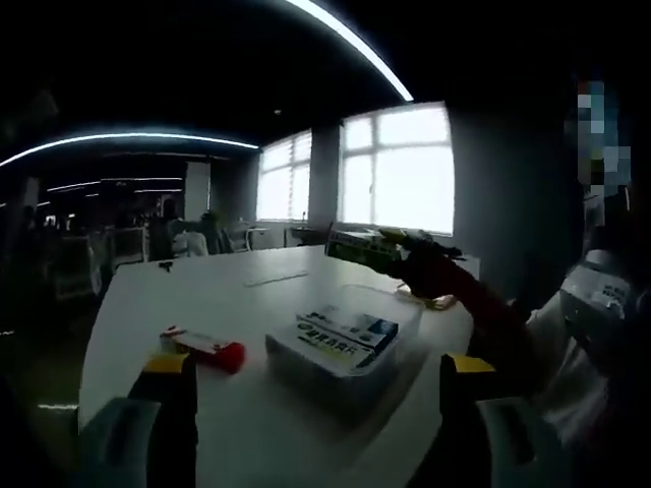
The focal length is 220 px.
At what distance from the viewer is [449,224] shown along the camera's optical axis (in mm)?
2186

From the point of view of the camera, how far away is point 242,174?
5.166m

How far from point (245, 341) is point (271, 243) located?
3.621 meters

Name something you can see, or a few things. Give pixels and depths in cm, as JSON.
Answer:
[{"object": "red-and-white box", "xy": [203, 348], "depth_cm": 25.0}, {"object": "blue-and-white medicine box", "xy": [346, 338], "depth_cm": 24.5}, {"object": "white table", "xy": [253, 305], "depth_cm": 48.0}]

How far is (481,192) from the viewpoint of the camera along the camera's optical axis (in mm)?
1806

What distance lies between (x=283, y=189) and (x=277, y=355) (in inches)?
171.69

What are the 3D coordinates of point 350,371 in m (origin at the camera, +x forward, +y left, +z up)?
(0.183, -0.027, -0.106)

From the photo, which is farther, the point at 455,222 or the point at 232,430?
the point at 455,222

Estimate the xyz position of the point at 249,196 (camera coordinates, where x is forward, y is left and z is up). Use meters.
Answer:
(4.995, 1.799, 1.558)

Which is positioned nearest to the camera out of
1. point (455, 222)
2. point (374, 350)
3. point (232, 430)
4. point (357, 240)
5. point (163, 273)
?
point (232, 430)

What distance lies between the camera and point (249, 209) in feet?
16.498

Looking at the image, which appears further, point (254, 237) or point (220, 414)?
point (254, 237)

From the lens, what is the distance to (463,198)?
1977 mm

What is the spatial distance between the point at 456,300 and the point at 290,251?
995 millimetres

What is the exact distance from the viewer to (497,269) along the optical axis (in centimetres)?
176.0

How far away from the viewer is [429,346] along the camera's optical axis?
31.9cm

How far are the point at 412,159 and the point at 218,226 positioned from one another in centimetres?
238.3

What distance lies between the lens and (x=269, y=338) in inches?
9.62
